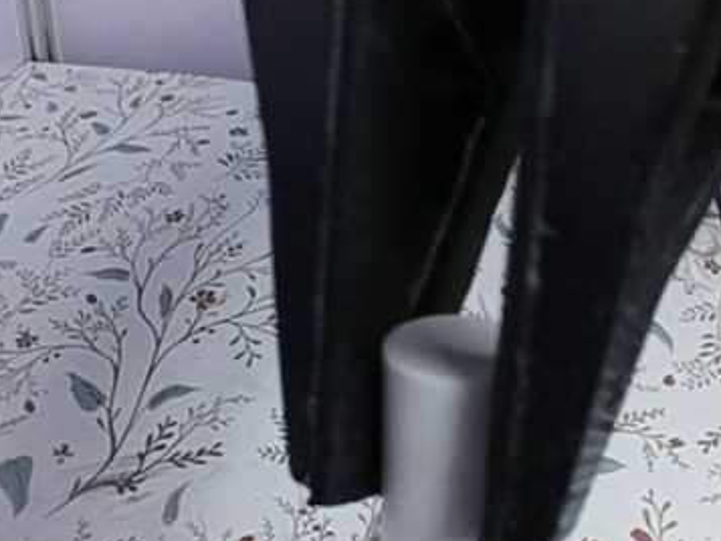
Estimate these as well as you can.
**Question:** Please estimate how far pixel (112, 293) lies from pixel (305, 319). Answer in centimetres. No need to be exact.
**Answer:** 36 cm

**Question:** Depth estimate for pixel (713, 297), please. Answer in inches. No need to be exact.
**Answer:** 16 in

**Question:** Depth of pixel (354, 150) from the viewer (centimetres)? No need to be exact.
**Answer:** 6 cm

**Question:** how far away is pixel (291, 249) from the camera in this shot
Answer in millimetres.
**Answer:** 64 mm

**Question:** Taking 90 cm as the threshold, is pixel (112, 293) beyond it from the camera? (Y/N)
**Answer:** N

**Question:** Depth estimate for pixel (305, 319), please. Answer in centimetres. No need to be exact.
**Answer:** 6 cm

